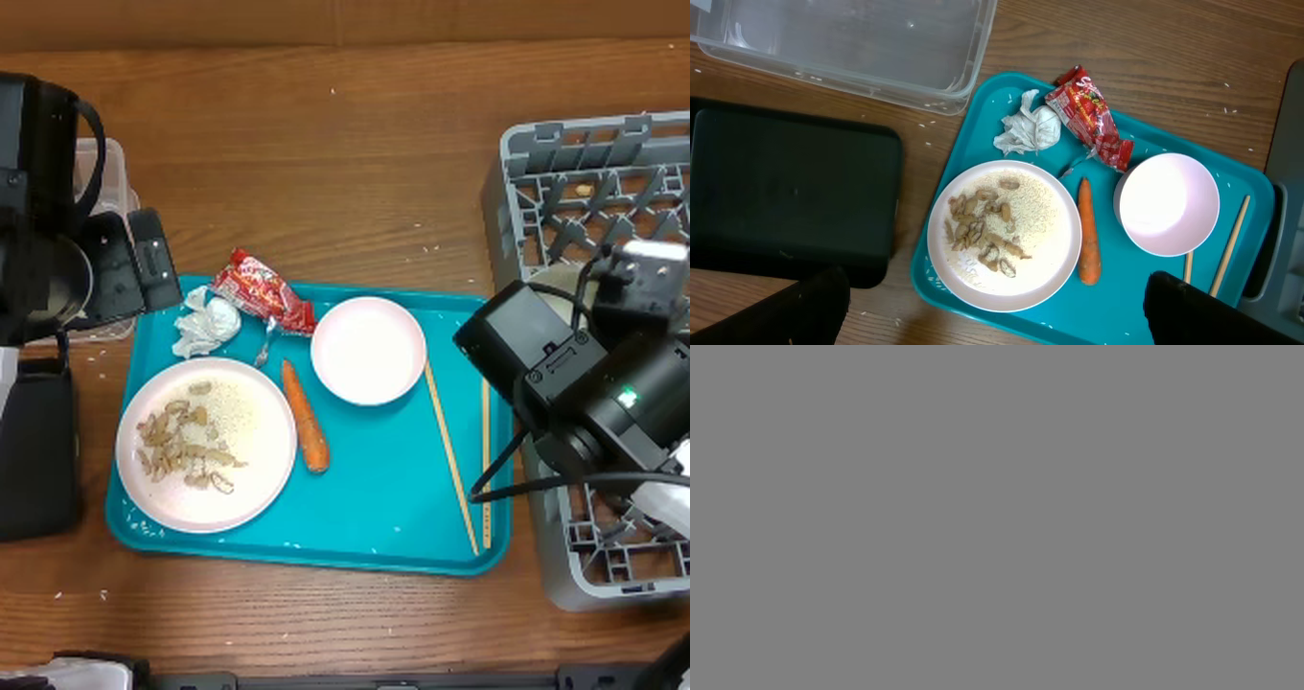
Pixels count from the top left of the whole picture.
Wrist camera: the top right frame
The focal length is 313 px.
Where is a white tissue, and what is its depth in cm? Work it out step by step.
Pixel: (1026, 129)
Opposite edges: (1007, 155), (1049, 107)
Apparent size = √((1049 - 1007)² + (155 - 107)²) = 64 px
Physical size ≈ 7.5 cm
Depth = focal length · physical size / apparent size = 313 · 7.5 / 64 = 36.7 cm
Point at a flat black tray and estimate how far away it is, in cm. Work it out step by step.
Pixel: (786, 192)
Opposite edges: (781, 277), (802, 115)
Apparent size = √((802 - 781)² + (277 - 115)²) = 163 px
Physical size ≈ 19.8 cm
Depth = focal length · physical size / apparent size = 313 · 19.8 / 163 = 38.0 cm
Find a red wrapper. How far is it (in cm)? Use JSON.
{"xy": [1088, 120], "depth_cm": 36.4}
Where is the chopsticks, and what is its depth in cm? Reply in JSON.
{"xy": [1230, 245], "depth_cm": 40.7}
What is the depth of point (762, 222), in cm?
37.7
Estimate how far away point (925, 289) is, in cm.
38.4
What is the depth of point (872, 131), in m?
0.379
